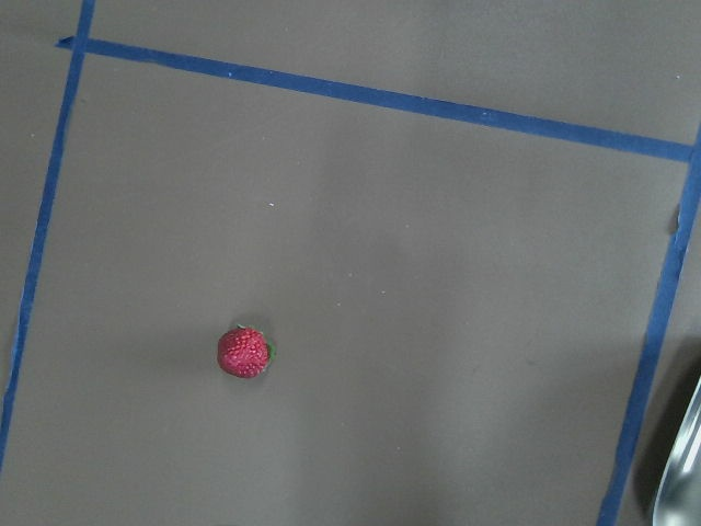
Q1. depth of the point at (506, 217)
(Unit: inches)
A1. 11.9 in

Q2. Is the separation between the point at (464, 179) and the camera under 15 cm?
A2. no

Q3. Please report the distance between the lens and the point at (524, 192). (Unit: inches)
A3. 11.8 in

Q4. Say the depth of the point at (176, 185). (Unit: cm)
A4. 33.6 cm

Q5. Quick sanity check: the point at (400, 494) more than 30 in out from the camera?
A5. no

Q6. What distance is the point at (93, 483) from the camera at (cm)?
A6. 34.9 cm

